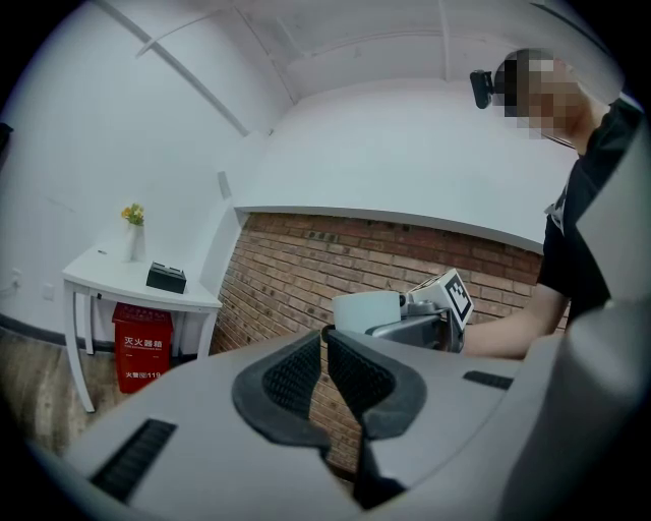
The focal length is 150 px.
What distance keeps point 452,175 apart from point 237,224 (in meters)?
1.459

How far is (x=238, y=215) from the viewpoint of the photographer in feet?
3.797

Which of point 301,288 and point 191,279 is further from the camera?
point 191,279

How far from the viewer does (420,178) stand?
581 mm

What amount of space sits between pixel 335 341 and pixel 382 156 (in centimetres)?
89.4

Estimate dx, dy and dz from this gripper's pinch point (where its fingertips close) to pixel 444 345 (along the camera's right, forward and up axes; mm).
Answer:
(123, 21, -41)

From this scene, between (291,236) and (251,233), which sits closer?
(291,236)

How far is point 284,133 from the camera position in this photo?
1.169m

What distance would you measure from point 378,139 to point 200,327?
1880mm

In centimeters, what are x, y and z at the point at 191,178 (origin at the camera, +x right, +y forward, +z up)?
(-100.3, 85.8, 61.6)

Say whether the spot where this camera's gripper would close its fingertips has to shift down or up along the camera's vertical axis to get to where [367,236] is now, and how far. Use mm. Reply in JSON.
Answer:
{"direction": "up", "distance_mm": 173}

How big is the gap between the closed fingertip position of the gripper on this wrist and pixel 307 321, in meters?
0.713

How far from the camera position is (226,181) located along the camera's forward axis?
1.008m

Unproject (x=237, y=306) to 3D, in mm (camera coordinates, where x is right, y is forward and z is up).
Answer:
(-625, 988, -334)

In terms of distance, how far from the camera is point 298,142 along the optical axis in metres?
1.015

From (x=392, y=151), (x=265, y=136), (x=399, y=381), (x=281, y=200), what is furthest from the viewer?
(x=265, y=136)

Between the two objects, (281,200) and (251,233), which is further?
(251,233)

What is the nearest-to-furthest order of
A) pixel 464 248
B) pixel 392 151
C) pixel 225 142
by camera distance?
pixel 464 248
pixel 392 151
pixel 225 142

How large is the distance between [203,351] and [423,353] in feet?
3.758

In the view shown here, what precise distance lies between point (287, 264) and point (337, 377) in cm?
84.9

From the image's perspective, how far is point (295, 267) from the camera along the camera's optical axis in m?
0.879

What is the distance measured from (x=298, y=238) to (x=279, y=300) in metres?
0.390

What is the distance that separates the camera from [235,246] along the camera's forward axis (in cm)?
117.9

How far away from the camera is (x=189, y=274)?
994 mm

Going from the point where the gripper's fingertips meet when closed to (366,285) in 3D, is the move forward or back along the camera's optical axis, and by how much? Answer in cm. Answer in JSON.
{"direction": "forward", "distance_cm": 58.5}

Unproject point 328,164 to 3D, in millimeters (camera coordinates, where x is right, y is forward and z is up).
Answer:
(18, 815, 563)

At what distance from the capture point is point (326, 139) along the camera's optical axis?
898 millimetres
